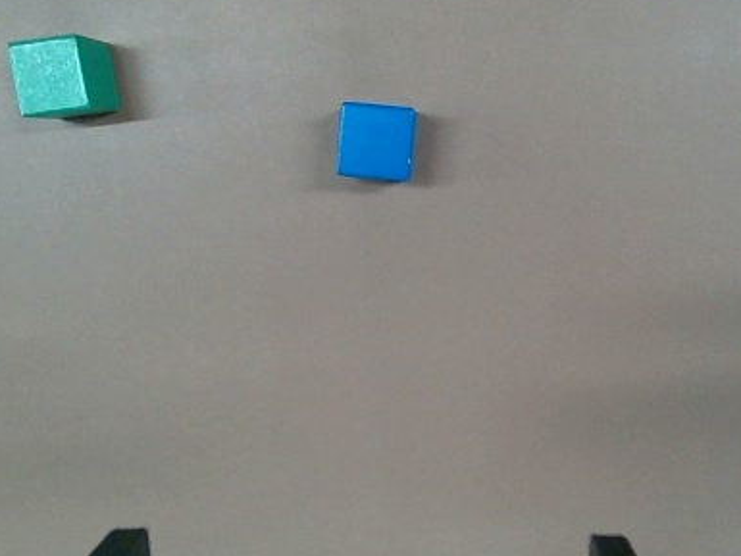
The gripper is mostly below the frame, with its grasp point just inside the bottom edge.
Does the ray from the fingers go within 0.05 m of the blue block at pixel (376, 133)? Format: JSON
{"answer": false}
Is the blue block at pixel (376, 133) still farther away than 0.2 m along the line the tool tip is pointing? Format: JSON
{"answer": true}
